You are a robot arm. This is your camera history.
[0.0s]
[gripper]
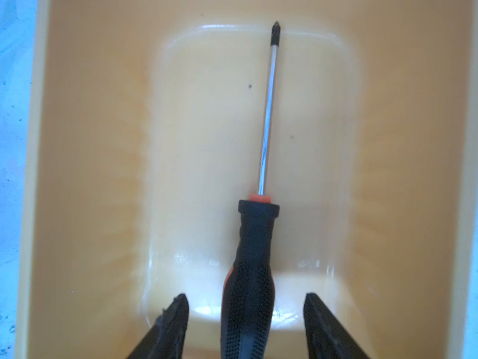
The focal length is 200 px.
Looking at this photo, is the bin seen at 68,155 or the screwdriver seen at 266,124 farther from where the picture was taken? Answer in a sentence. Out of the bin seen at 68,155 and the screwdriver seen at 266,124, the one further from the camera is the screwdriver.
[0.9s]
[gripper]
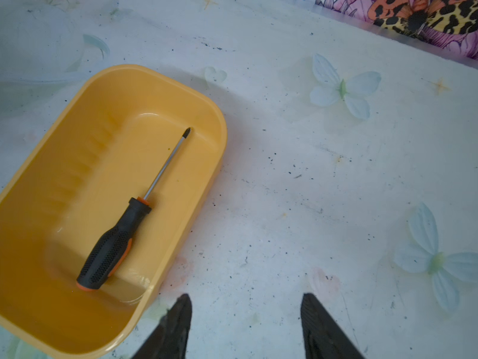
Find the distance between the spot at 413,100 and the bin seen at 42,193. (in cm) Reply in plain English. Straight-line distance, the spot at 413,100 to the bin seen at 42,193: 47.5 centimeters.
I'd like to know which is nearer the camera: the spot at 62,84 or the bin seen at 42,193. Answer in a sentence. From the camera's viewpoint, the closer of the spot at 62,84 and the bin seen at 42,193 is the bin seen at 42,193.
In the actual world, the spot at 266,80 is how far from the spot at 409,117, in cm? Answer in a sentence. From the spot at 266,80 to the spot at 409,117 it is 20.8 centimeters.
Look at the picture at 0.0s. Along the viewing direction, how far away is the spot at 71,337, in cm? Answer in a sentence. Relative to the camera, the spot at 71,337 sits at a depth of 9.7 centimeters.
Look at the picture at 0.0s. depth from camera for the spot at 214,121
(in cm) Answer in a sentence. The estimated depth of the spot at 214,121 from the camera is 13.7 centimeters.
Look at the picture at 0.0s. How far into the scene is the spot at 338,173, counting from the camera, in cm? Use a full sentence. The distance from the camera to the spot at 338,173 comes out to 12.8 centimeters.
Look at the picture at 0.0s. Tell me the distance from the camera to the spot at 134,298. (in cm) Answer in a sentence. From the lens, the spot at 134,298 is about 13.6 centimeters away.
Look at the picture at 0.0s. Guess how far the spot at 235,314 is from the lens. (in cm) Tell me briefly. The spot at 235,314 sits 10.6 centimeters from the camera.
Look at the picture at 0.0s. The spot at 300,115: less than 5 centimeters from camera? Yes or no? No.
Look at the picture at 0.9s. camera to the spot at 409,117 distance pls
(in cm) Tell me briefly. The spot at 409,117 is at a depth of 27.8 centimeters.
